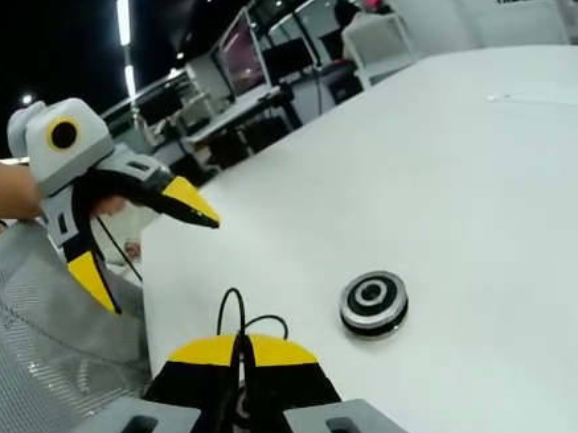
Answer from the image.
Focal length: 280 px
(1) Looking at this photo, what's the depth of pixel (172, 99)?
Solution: Depth: 115.8 inches.
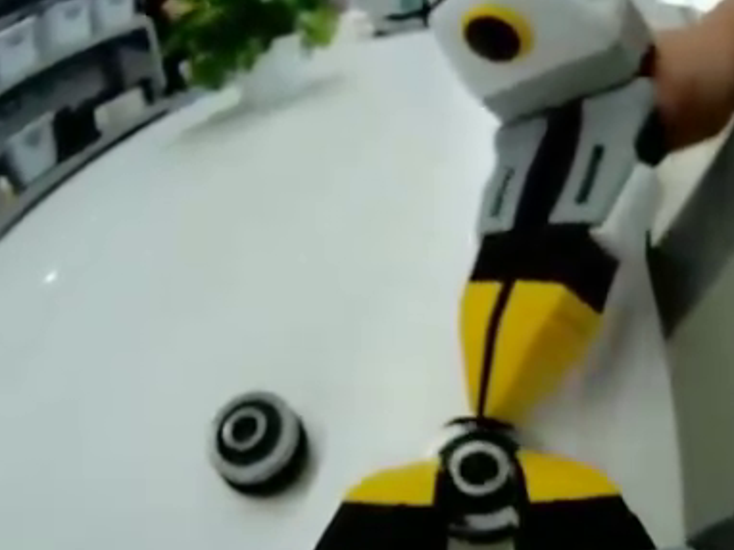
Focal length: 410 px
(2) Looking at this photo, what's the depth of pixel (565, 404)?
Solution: Depth: 5.7 inches.
